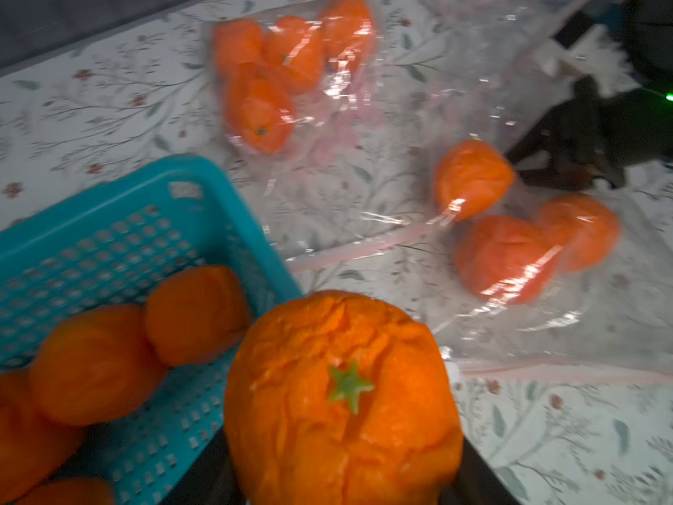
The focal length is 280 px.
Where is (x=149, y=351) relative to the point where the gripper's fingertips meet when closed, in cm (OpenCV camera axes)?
(-12.6, 1.2, 9.6)

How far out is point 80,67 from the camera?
33.0 cm

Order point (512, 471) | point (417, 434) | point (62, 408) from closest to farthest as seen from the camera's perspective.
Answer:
point (417, 434), point (62, 408), point (512, 471)

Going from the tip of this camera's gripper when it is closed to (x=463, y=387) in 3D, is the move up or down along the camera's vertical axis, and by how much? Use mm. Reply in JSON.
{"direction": "down", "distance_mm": 61}

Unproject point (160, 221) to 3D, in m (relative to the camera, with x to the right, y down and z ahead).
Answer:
(-0.123, -0.020, 0.197)

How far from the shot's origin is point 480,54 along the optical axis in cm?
38.1

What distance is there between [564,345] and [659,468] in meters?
0.110

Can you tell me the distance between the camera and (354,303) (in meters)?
0.078

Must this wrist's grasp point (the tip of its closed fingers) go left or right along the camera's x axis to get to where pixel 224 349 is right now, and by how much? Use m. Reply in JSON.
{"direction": "left", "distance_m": 0.080}

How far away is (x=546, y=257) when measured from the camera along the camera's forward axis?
225 mm

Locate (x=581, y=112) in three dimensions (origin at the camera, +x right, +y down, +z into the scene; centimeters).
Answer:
(19.5, -10.5, 22.5)

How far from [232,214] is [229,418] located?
127 mm

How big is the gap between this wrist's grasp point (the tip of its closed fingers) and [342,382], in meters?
0.038

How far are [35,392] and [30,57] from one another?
1.272ft

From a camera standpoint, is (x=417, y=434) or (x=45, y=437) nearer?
(x=417, y=434)

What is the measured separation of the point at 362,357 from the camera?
6.8 cm

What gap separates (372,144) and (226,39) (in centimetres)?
17.6

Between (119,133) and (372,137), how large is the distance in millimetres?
277

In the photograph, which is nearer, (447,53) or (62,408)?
(62,408)

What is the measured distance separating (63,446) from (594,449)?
1.316ft

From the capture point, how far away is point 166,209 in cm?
19.5

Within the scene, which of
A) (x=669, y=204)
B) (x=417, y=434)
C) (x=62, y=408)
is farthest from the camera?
(x=669, y=204)

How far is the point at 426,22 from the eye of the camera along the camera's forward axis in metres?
0.394

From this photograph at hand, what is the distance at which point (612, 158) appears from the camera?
224 millimetres

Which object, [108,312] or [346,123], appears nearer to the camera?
[108,312]

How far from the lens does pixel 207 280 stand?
19.8 centimetres

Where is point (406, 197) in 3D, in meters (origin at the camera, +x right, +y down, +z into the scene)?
(0.075, -0.055, 0.305)
